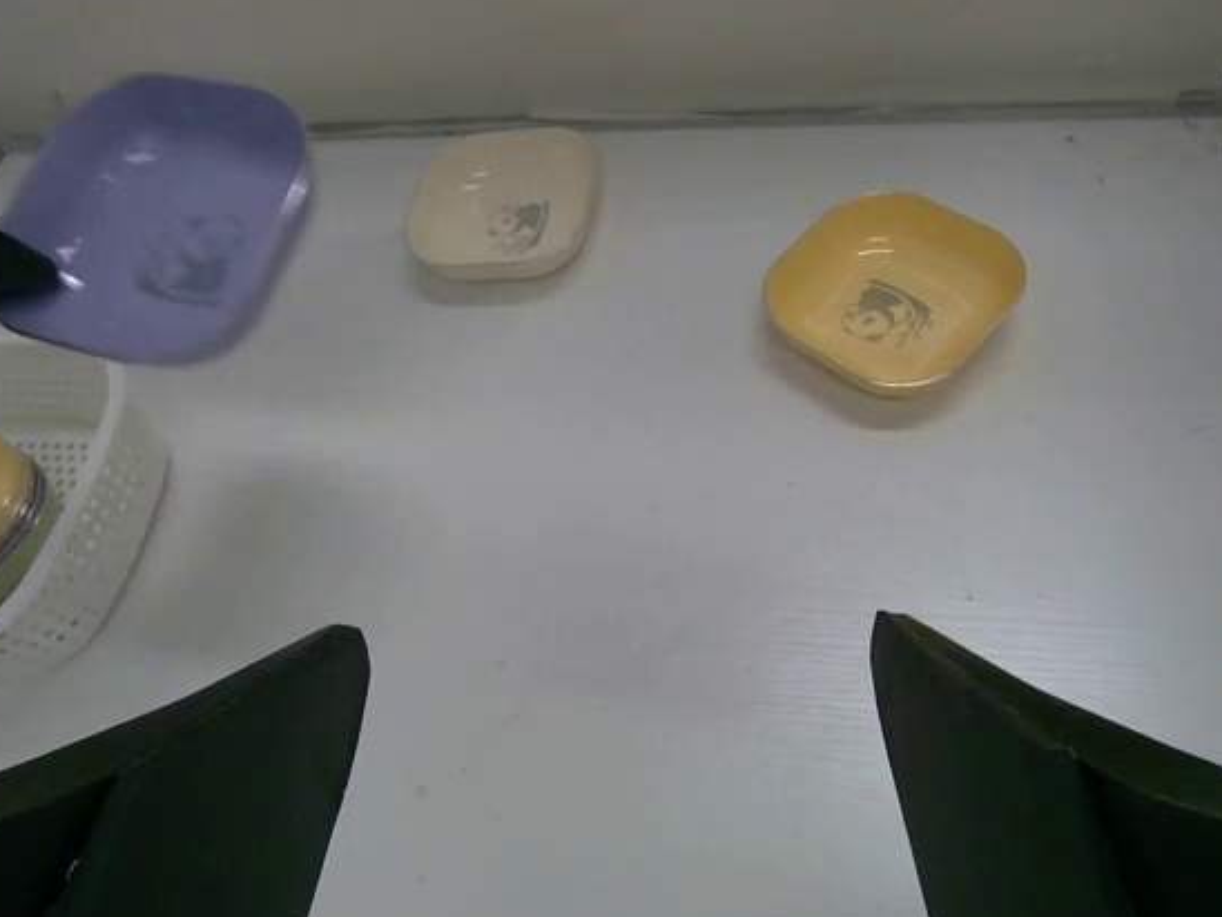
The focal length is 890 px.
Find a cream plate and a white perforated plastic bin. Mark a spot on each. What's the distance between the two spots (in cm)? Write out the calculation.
Cream plate: at (502, 204), depth ~ 69.5 cm
White perforated plastic bin: at (52, 400), depth ~ 62.6 cm
Gap in the image plane ~ 35.3 cm
Depth gap = 69.5 - 62.6 = 6.9 cm
Straight-line distance = sqrt(gap in the image plane**2 + depth gap**2) = sqrt(35.3**2 + 6.9**2) = 36.0 cm
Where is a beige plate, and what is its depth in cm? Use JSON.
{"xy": [895, 284], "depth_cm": 59.0}
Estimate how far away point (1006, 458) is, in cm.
52.2
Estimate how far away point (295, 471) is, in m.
0.611
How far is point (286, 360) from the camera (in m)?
0.663
